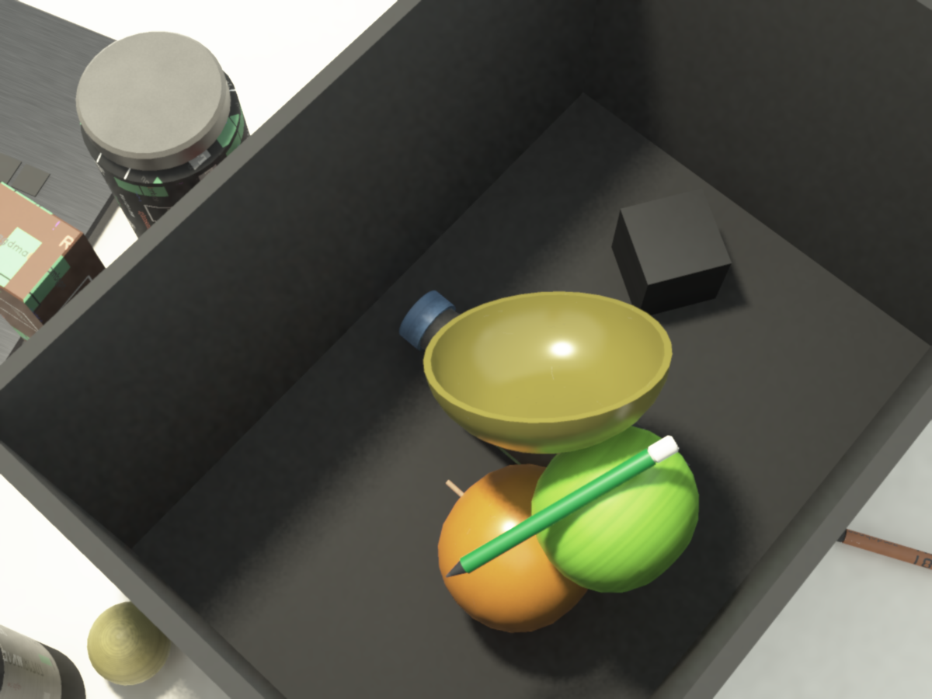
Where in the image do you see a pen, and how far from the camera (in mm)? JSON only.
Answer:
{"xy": [565, 506], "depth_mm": 488}

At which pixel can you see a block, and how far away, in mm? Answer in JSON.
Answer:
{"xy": [670, 252], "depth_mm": 644}

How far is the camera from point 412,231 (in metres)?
0.659

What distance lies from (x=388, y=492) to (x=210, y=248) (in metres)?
0.201

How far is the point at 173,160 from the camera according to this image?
1.939ft

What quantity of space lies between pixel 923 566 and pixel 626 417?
0.789ft

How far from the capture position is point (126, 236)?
70.4 centimetres

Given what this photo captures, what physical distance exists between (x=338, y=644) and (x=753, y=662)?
0.208 metres

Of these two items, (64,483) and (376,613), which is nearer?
(64,483)

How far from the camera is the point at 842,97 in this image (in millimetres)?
572

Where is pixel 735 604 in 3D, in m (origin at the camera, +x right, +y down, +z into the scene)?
(0.114, 0.108, 0.523)

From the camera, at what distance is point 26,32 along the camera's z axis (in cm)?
74.1

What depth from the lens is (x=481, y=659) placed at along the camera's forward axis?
0.614 m

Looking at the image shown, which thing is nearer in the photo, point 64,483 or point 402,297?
point 64,483

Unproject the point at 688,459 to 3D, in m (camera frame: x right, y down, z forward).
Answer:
(0.117, 0.058, 0.651)

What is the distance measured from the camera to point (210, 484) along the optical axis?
0.647 m

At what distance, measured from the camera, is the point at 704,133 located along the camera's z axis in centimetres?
67.5

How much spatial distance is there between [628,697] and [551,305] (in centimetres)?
20.2

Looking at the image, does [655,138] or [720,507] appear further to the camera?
[655,138]
